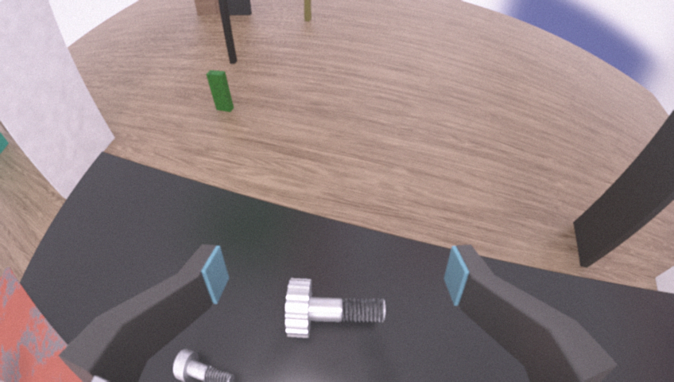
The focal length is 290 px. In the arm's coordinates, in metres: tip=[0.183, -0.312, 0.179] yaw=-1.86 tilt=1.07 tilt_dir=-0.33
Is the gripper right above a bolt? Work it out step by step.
Bolt: at (324, 309)
Where the gripper would land if lowered vertically: (330, 312)
Gap right in the picture ≈ -0.004 m
Gap up in the picture ≈ 0.002 m
Picture right, in the arm's axes = (cos(yaw), sin(yaw)) = (cos(-1.86), sin(-1.86)) = (-0.285, -0.958)
Picture up, in the arm's axes = (-sin(yaw), cos(yaw)) = (0.958, -0.285)
Move = gap right × picture right + gap up × picture up = -0.004 × (-0.285, -0.958) + 0.002 × (0.958, -0.285) = (0.003, 0.003) m
Target = tip + move = (0.183, -0.312) + (0.003, 0.003) = (0.186, -0.309) m
Distance to move = √(0.003² + 0.003²) = 0.004 m
Lined up (within 0.02 m)? 0.004 < 0.02, so yes
